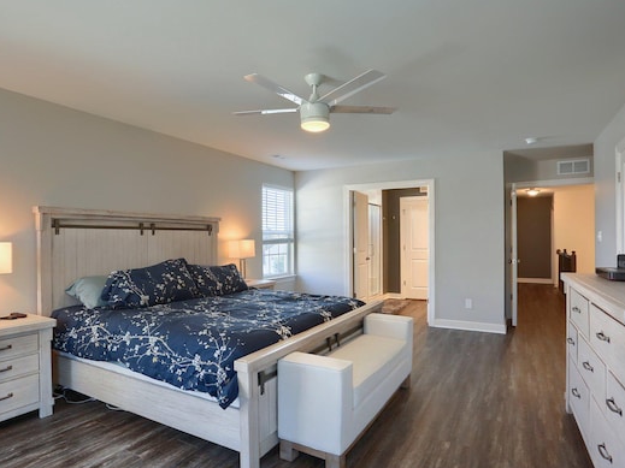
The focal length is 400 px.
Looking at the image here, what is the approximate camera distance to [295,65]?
265cm

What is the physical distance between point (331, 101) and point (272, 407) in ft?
6.59

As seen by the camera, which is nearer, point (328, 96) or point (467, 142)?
point (328, 96)

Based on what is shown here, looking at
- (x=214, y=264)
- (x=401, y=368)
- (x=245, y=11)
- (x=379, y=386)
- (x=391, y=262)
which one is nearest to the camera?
(x=245, y=11)

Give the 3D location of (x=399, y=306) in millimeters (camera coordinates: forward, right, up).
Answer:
(7356, 1592, -1332)

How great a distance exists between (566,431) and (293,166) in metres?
4.85

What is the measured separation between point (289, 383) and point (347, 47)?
2.02 meters

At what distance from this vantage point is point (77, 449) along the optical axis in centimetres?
241

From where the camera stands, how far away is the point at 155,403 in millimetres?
2586

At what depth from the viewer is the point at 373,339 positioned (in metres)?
3.20

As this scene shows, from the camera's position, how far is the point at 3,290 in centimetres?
302

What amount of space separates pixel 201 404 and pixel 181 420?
243 mm

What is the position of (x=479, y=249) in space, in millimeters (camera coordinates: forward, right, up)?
(5495, 2279, -214)

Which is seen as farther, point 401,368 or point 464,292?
point 464,292

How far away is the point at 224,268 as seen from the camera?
4.35 metres

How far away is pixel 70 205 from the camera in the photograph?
348 cm

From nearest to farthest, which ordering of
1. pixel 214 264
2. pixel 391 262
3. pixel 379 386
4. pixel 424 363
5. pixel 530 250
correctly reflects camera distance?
pixel 379 386, pixel 424 363, pixel 214 264, pixel 391 262, pixel 530 250

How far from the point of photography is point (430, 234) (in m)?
5.78

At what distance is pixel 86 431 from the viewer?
263cm

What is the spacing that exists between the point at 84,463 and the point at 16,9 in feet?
8.24

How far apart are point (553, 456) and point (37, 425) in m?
3.38

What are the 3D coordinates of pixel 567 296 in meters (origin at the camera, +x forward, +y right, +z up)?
(2.96, 1.86, -0.46)

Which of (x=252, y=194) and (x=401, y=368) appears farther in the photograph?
(x=252, y=194)
